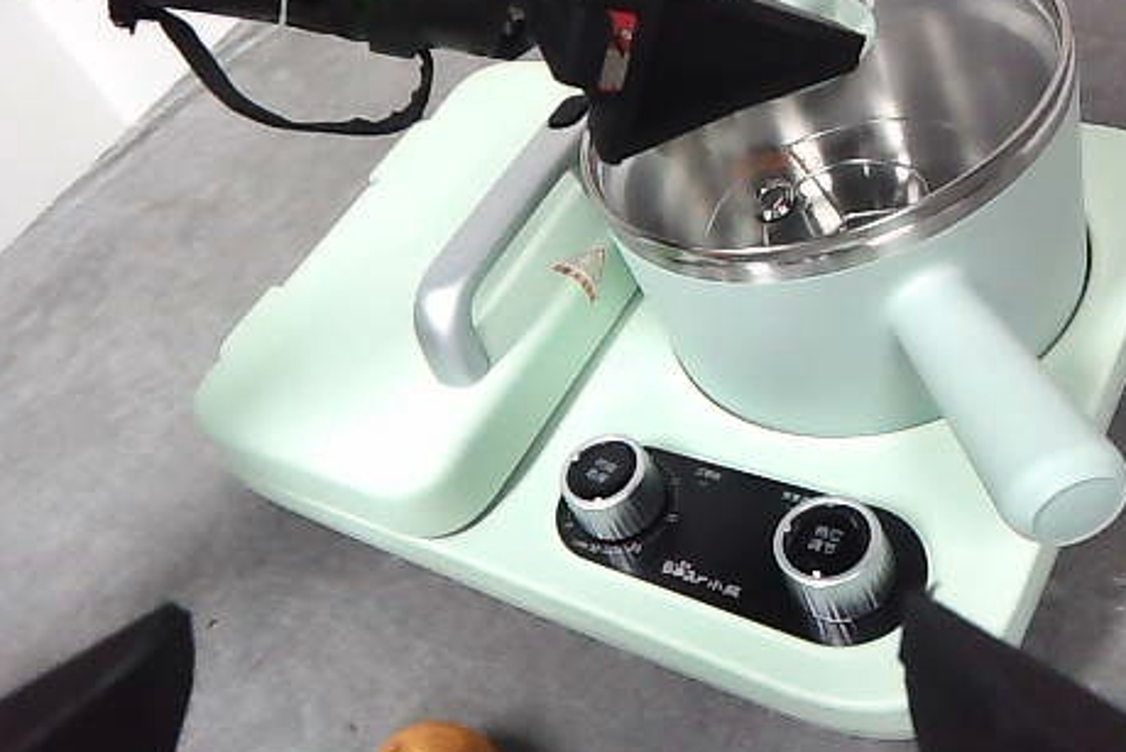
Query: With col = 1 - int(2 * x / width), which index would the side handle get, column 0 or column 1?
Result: Column 0
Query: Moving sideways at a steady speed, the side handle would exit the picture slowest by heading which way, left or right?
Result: Left
